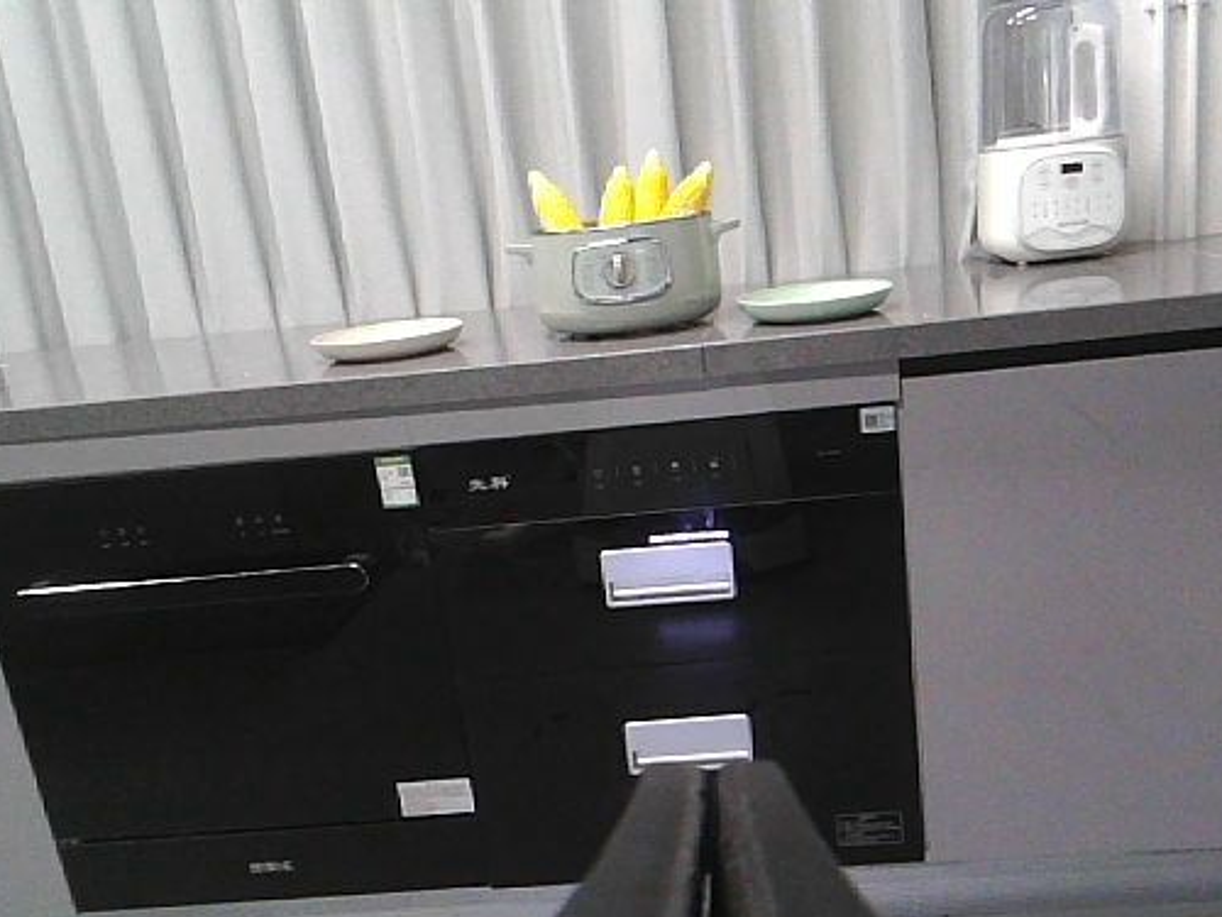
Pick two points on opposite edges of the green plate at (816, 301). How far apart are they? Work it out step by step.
Real span ≈ 18.4 cm
Edges: (739, 301), (885, 301)
Apparent span = 885 - 739 = 146 px
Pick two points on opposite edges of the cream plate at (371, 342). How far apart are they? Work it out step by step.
Real span ≈ 18.2 cm
Edges: (314, 349), (460, 333)
Apparent span = √((460 - 314)² + (349 - 333)²) = 147 px
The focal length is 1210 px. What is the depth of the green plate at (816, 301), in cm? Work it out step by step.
Depth = focal length × real span / apparent span = 1210 × 18.4 / 146 = 152.5 cm
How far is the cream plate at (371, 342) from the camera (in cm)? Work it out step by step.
Depth = focal length × real span / apparent span = 1210 × 18.2 / 147 = 149.8 cm
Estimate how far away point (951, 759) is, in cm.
157.1
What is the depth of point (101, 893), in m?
1.70
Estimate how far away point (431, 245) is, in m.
2.01
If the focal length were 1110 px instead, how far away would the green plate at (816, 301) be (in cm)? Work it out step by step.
Depth = focal length × real span / apparent span = 1110 × 18.4 / 146 = 139.9 cm
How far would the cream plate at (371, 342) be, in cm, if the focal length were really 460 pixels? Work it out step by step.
Depth = focal length × real span / apparent span = 460 × 18.2 / 147 = 57.0 cm
